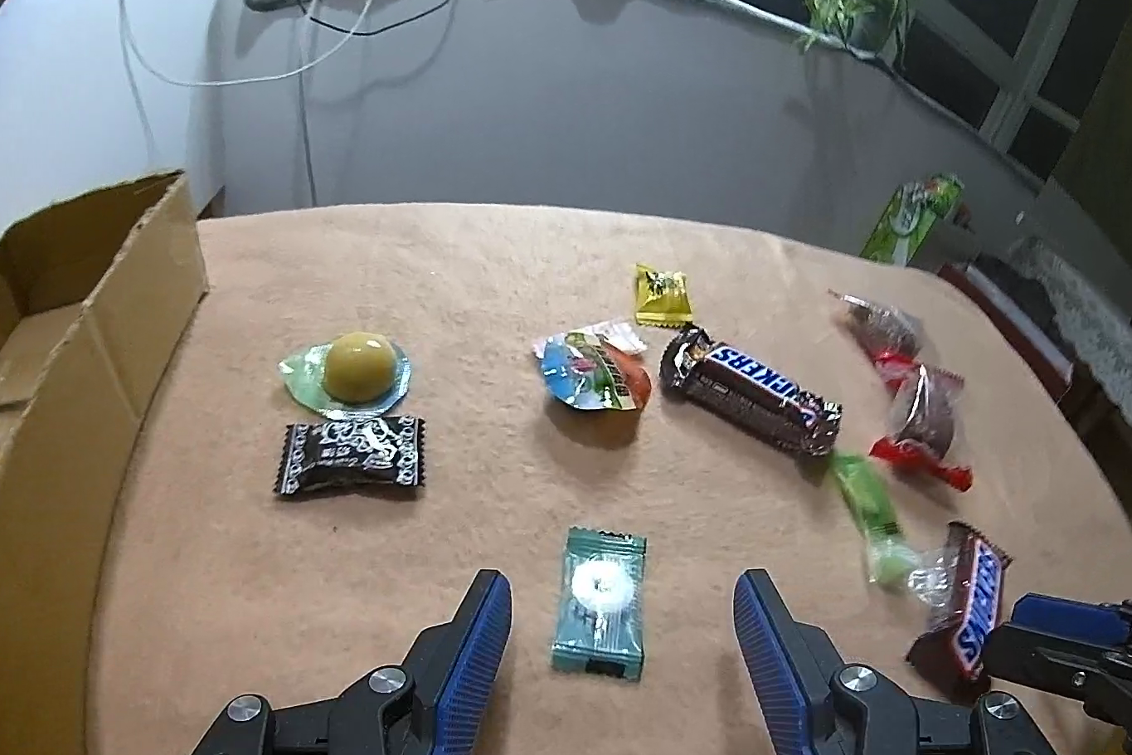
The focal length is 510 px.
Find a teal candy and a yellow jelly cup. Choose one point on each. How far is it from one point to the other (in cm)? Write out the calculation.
Teal candy: at (602, 601), depth ≈ 14.1 cm
Yellow jelly cup: at (353, 369), depth ≈ 15.8 cm
Gap in the image plane ≈ 11.3 cm
Depth gap = 15.8 - 14.1 = 1.7 cm
Distance = √(gap in the image plane² + depth gap²) = √(11.3² + 1.7²) = 11.4 cm
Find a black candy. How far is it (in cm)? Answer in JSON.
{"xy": [353, 459], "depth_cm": 14.0}
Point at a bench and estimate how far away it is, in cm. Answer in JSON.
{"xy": [484, 272], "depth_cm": 23.0}
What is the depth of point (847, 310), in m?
0.308
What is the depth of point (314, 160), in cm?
50.3
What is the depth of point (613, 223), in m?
0.295
